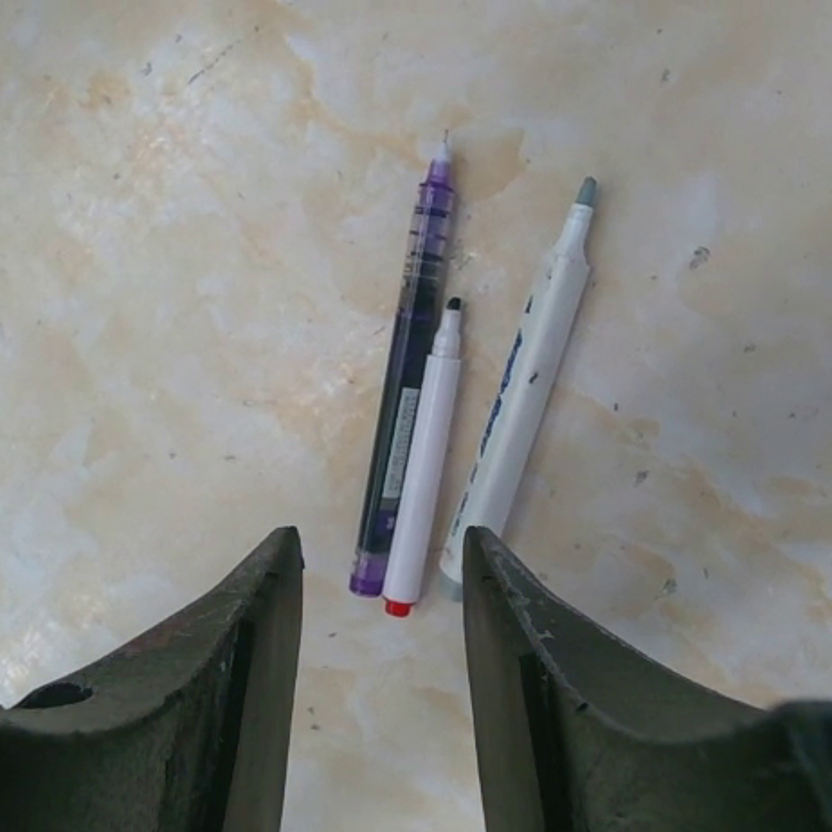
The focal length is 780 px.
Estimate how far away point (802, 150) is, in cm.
18.3
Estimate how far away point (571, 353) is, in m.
0.201
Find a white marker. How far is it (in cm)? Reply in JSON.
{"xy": [443, 368], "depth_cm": 20.1}
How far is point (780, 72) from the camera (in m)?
0.182
